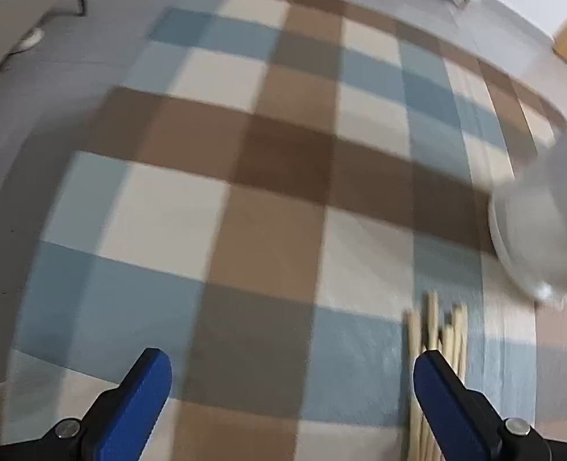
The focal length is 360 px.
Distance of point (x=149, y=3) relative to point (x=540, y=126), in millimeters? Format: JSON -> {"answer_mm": 1017}
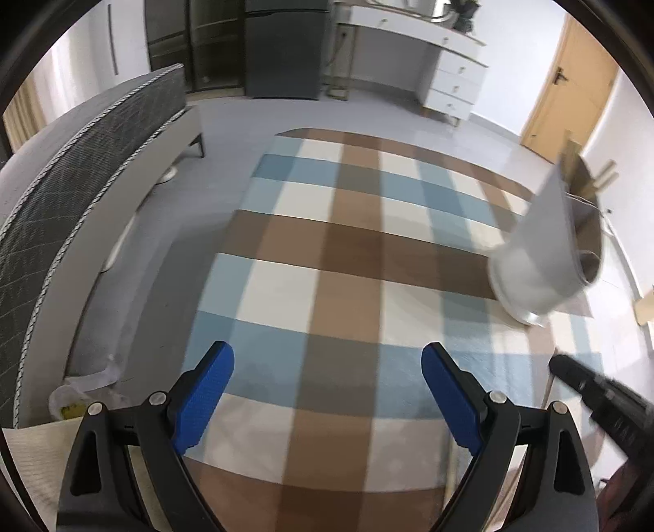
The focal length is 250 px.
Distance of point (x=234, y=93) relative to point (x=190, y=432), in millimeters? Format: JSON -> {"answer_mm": 1927}
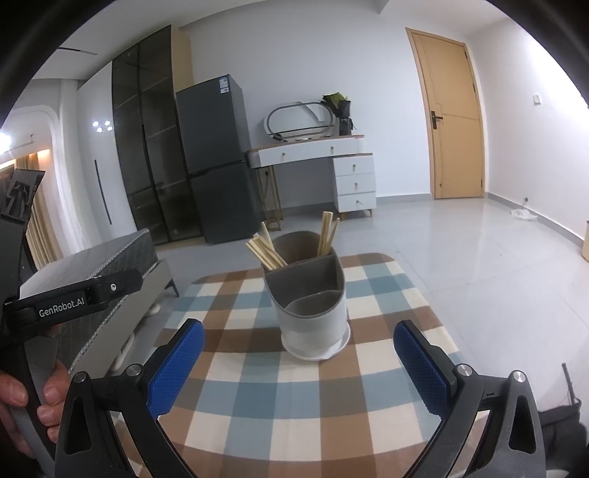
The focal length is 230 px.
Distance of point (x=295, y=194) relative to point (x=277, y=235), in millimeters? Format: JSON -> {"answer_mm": 650}
